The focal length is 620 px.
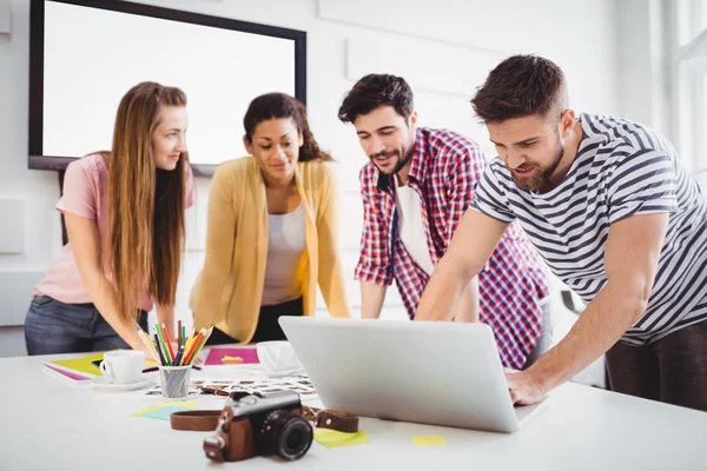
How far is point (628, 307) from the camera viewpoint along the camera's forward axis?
1099mm

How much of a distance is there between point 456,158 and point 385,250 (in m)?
0.39

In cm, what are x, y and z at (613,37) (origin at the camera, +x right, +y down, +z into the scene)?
(162, -124, 386)

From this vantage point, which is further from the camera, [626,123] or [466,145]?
[466,145]

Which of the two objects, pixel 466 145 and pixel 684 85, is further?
pixel 684 85

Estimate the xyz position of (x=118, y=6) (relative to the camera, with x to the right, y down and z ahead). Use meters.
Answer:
(-0.93, -0.91, 2.45)

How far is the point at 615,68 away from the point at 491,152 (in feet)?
3.69

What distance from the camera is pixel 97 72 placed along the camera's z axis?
2422 millimetres

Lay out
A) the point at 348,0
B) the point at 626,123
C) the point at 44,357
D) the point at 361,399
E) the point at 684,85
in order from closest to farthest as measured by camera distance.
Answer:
1. the point at 361,399
2. the point at 626,123
3. the point at 44,357
4. the point at 348,0
5. the point at 684,85

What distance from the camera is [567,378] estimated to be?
105 cm

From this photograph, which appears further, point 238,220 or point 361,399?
point 238,220

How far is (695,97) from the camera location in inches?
141

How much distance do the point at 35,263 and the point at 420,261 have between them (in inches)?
56.9

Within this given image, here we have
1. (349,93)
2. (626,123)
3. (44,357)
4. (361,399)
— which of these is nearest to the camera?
(361,399)

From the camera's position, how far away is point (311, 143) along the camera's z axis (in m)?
2.22

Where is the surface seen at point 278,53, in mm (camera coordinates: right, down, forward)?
(-339, -824, 2807)

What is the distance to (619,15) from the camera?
12.7 feet

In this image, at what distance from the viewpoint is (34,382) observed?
1.27 metres

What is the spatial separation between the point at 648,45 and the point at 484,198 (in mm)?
2767

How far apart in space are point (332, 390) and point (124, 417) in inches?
13.3

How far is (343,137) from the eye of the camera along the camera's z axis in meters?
2.96

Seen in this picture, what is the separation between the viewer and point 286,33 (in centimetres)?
281

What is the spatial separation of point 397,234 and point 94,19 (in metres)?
1.48
